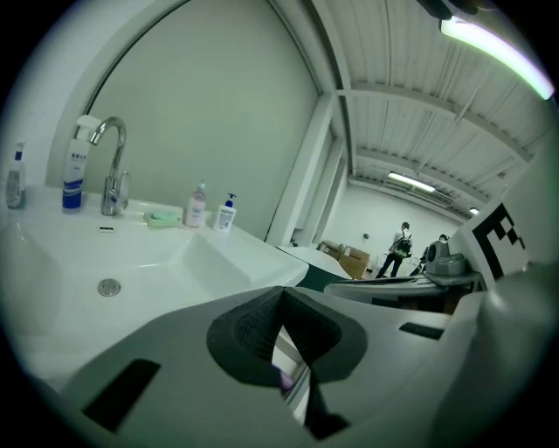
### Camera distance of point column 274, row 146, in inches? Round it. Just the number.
41

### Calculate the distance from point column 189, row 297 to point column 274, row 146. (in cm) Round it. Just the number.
118

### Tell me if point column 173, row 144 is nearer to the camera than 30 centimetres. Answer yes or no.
no

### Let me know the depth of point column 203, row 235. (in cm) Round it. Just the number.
43

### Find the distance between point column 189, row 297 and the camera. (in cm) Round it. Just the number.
29

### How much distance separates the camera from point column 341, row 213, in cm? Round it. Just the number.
403

